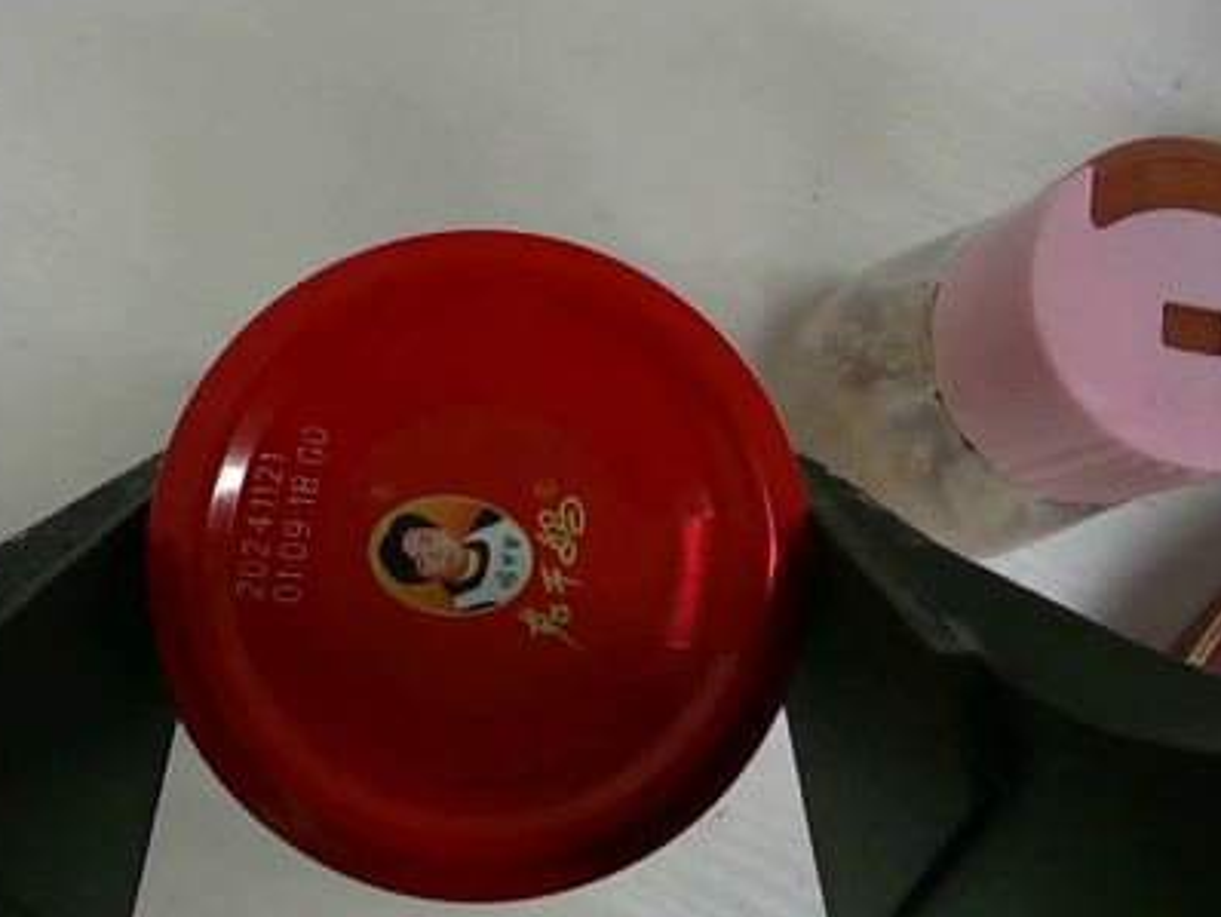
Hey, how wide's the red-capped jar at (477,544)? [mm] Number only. 64
